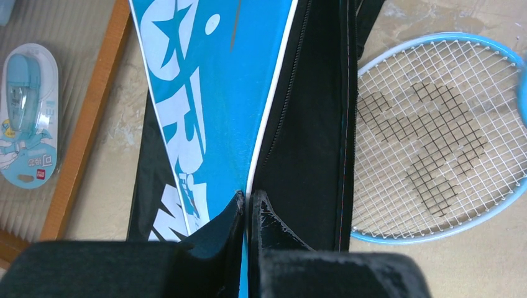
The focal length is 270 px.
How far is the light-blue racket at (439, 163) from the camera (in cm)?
27.1
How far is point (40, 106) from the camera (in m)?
0.307
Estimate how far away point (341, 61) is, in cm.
27.6
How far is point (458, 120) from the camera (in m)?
0.265
